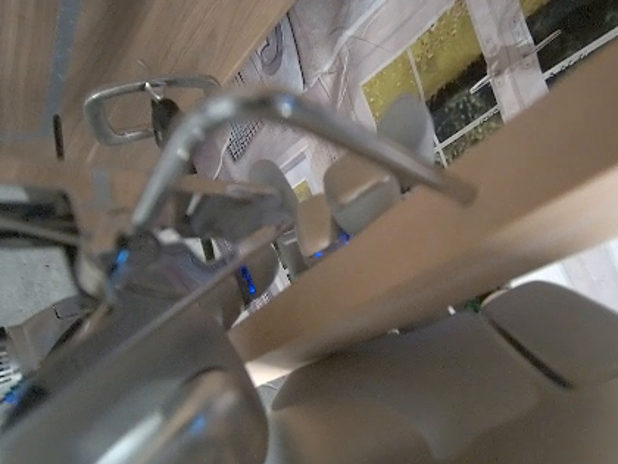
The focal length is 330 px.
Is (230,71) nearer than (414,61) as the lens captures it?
No

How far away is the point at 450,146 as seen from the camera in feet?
1.20

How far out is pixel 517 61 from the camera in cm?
30.2

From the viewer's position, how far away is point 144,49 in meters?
0.49

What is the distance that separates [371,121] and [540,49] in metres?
0.21

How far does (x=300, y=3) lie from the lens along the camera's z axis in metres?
0.51

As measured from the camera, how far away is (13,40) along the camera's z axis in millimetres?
407

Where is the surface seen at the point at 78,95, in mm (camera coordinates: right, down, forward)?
(-337, -184, 530)

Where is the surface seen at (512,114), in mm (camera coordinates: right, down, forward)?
(197, -104, 306)

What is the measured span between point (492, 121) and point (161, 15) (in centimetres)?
41.3

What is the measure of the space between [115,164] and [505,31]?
0.79 meters

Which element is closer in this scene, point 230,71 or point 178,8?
point 178,8

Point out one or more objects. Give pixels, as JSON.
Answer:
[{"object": "wooden beam", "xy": [506, 217]}, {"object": "metal hook", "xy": [268, 103]}]

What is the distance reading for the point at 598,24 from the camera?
9.93 inches

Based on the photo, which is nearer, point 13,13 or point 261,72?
point 13,13

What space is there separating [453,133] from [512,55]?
8.3 centimetres

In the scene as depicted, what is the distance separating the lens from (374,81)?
44.4cm

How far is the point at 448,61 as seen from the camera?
0.36 m
